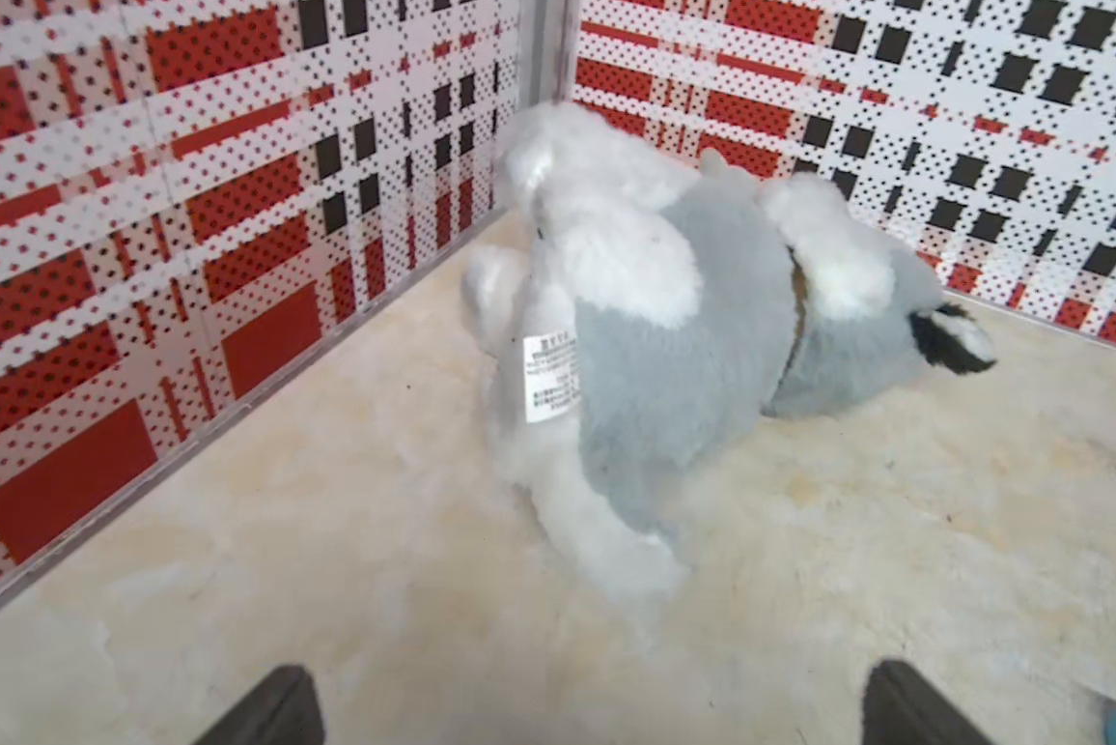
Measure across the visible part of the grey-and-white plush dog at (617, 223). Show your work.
Real size ≈ 15.4 cm
Endpoints: (535, 106), (756, 421)
Size in the image = √((756 − 535)² + (421 − 106)²) = 385 px
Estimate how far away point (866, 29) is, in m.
0.457
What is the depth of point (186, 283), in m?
0.312
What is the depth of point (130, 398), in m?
0.305
